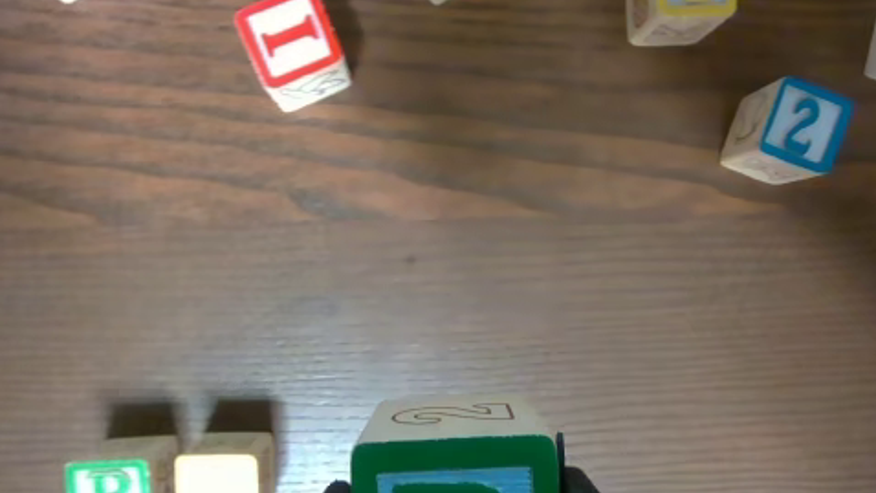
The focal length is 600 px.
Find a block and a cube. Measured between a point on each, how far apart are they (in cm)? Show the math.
Block: at (453, 464), depth ≈ 8.4 cm
Cube: at (787, 132), depth ≈ 22.1 cm
Difference in the image plane ≈ 15.5 cm
Depth difference = 22.1 - 8.4 = 13.7 cm
Straight-line distance = sqrt(difference in the image plane^2 + depth difference^2) = sqrt(15.5^2 + 13.7^2) = 20.7 cm
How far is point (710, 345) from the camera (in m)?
0.256
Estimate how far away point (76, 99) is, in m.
0.235
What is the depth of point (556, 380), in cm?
25.4
